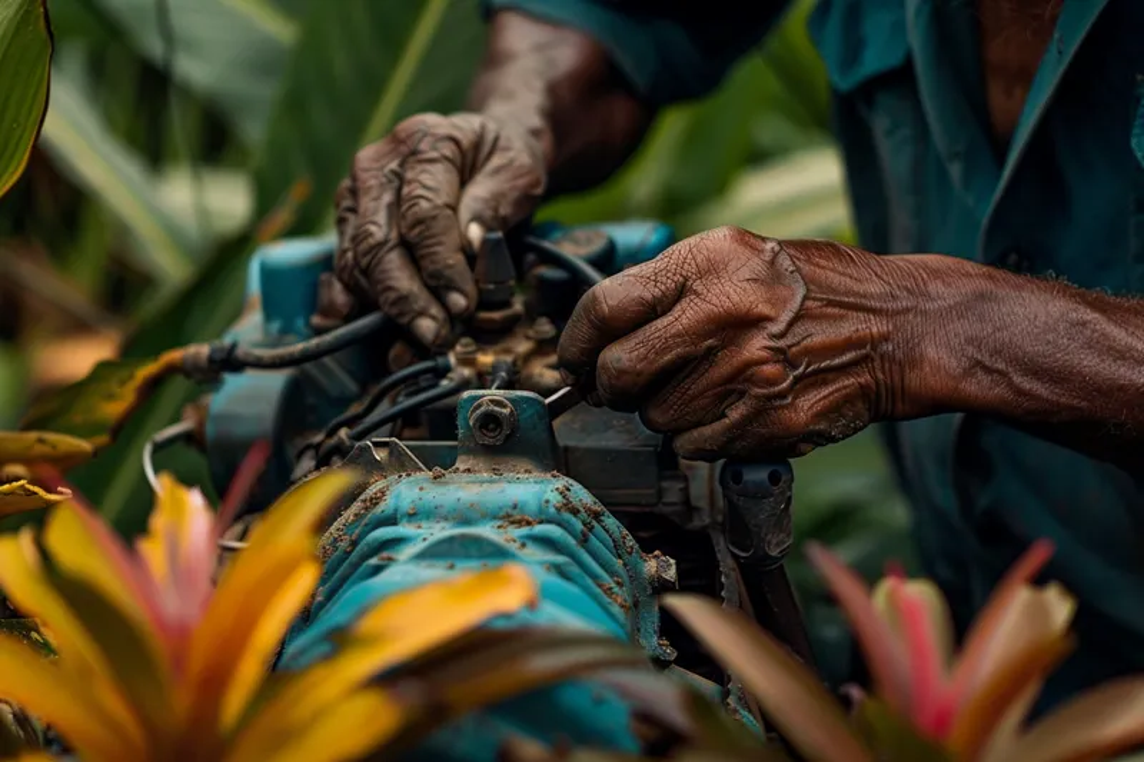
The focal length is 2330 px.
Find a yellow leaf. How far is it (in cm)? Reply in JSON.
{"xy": [403, 636], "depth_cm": 60.9}
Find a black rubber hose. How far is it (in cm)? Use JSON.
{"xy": [298, 349], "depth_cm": 91.0}
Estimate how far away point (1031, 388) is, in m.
0.87
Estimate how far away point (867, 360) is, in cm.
85.9
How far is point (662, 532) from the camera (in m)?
0.87
